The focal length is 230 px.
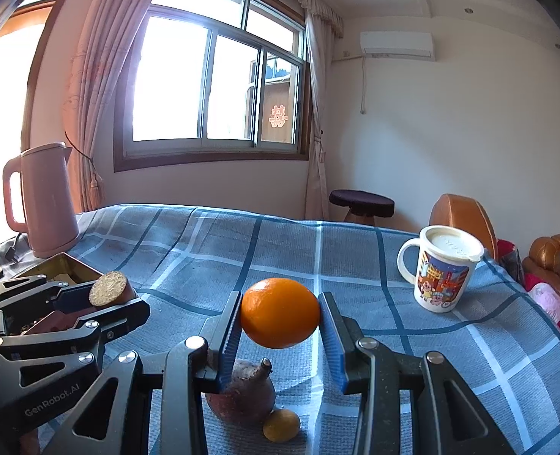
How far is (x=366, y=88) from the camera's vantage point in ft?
6.614

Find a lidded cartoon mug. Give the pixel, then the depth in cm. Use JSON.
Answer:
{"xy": [442, 270], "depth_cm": 22.9}

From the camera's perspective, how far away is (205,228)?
1.261 ft

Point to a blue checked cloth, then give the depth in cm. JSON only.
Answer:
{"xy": [284, 242], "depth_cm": 36.8}

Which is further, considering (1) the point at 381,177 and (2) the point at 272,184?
(1) the point at 381,177

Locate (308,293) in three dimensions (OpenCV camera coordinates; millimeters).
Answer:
(14, 31, 107)

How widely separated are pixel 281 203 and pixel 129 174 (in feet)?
4.545

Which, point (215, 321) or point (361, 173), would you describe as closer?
point (215, 321)

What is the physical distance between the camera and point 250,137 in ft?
5.875

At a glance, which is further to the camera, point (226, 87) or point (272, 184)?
point (272, 184)

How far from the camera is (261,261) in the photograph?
34.3 centimetres

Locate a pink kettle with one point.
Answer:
[45, 200]

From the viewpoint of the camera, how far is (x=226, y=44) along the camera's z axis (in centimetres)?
130.0

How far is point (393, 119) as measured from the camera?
194.8 cm

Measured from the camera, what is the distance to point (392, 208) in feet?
5.943

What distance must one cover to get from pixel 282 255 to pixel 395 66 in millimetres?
2496

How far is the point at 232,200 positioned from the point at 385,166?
1.533 metres

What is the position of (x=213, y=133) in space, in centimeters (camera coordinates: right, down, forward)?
(-46.7, -66.7, 151.1)

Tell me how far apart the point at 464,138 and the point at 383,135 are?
848mm

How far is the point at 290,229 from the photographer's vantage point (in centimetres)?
38.1
